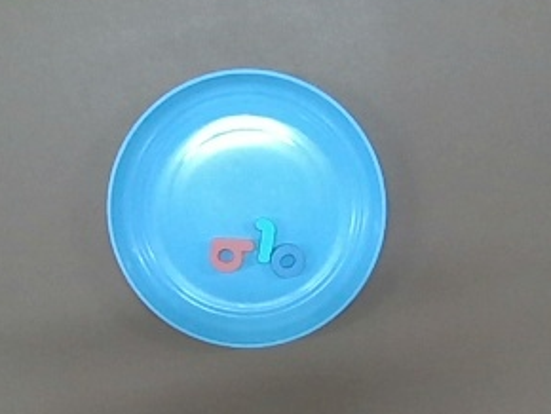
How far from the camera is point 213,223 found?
21.35 inches

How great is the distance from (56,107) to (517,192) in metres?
0.346

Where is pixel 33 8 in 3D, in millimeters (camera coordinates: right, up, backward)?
(-171, 139, -534)

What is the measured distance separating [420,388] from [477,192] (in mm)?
156

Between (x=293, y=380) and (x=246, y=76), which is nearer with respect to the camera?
(x=246, y=76)

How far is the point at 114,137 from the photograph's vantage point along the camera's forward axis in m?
0.542

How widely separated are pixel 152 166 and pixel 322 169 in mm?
122

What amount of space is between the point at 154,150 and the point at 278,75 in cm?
10.2

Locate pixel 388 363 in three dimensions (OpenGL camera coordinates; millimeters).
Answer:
(87, -122, -562)

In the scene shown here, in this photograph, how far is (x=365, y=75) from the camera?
0.547 metres

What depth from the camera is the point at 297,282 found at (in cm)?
54.6

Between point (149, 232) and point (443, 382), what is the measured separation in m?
0.254

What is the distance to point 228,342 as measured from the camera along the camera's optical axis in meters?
0.530

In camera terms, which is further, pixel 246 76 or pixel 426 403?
pixel 426 403

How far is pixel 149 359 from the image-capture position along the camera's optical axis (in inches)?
21.80

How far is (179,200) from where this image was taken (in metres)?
0.540

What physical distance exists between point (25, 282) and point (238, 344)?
0.167m

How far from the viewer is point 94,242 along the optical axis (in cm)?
54.6

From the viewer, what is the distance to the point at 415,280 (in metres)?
0.558

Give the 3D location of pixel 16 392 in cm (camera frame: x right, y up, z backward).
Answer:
(-19.9, -14.2, -55.1)
